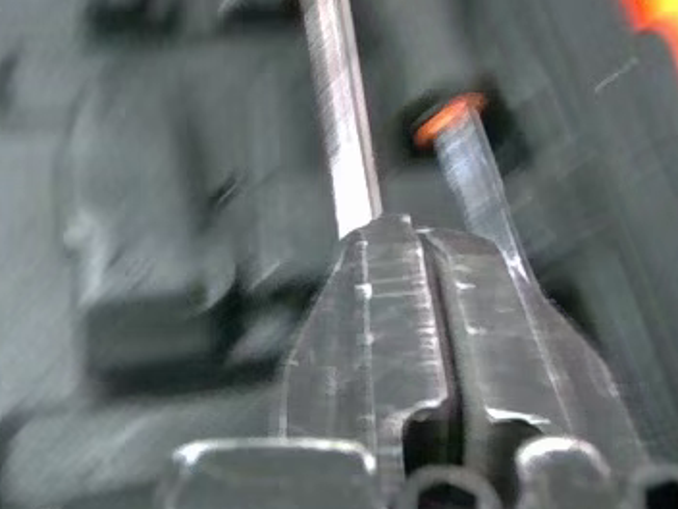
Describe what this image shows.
A blurry close-up of gray gripper jaws with two long, thin pieces extending past them, one orange-tipped, over a dark gray cluttered background, with a bright orange patch in the top right corner.

How far from the camera would you say the metal shaft near (336, 72) is? Reply in plain English.
From the viewpoint of this photo, the metal shaft near (336, 72) is 0.143m away.

For this image, determine the depth of the point at (205, 436). Reply in plain English.
The camera sees the point at (205, 436) at a depth of 0.123m.

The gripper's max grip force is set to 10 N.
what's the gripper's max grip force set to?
10 N

Find the distance between the point at (91, 307) and the camera. Reply in plain English.
The picture puts the point at (91, 307) at a depth of 0.115m.

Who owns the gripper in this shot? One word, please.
Unknown

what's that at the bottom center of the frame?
Gray gripper jaws

Report the depth value at the point at (368, 172). Reply in plain English.
Relative to the camera, the point at (368, 172) sits at a depth of 0.131m.

